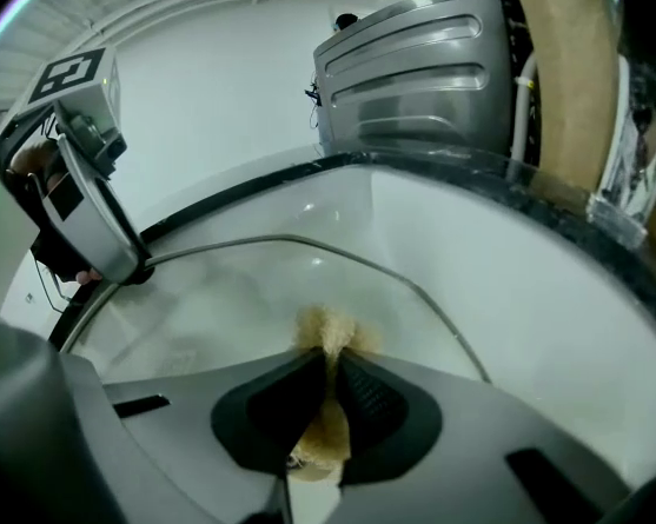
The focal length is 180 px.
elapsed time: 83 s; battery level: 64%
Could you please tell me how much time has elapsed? 83 seconds
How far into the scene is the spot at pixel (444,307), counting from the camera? 13.9 cm
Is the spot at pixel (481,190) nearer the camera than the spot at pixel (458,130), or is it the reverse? the spot at pixel (481,190)
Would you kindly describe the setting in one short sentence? It is an indoor space with a glossy white basin in front of a white wall.
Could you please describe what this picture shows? A gripper holds a tan, fibrous-looking item over a glossy white basin with a dark rim, while another gripper-like device with a black-and-white square marker is visible at the upper left.
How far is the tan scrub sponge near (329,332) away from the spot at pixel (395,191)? 14.2 cm
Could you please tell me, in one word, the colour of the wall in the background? White
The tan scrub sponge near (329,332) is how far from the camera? 11.1 cm
